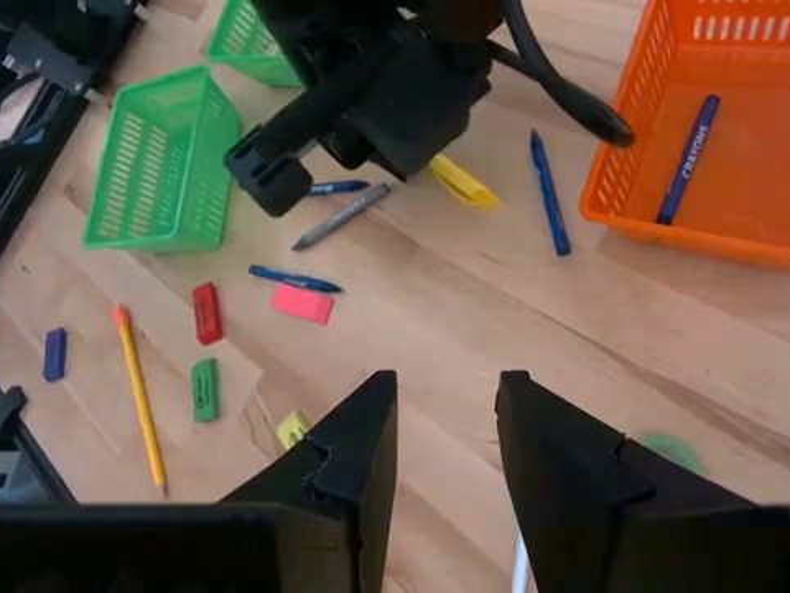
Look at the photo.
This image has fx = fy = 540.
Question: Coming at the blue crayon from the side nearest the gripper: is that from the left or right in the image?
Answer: left

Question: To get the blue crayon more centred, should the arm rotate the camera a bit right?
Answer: yes

